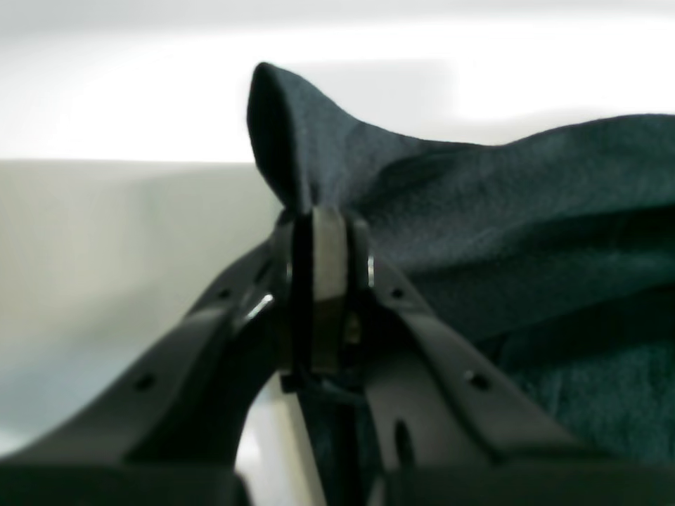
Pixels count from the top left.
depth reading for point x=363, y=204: 15.8 centimetres
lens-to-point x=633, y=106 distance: 17.5 centimetres
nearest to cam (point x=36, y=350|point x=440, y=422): point x=440, y=422
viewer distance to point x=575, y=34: 17.7 centimetres
